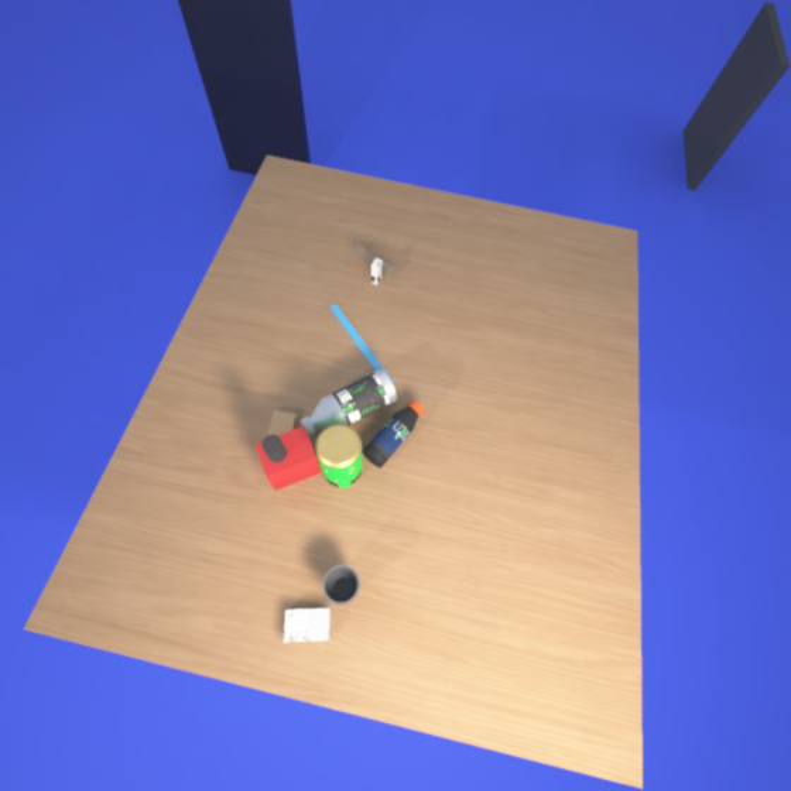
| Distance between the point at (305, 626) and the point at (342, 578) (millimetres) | 82 mm |
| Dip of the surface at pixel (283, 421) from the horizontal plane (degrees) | 0 degrees |
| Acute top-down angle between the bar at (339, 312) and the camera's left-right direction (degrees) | 56 degrees |
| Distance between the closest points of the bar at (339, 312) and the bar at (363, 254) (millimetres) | 121 mm |
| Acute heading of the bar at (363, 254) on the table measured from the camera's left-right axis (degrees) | 38 degrees |
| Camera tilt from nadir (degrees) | 26 degrees |
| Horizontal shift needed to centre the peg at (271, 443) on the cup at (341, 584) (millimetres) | 209 mm |
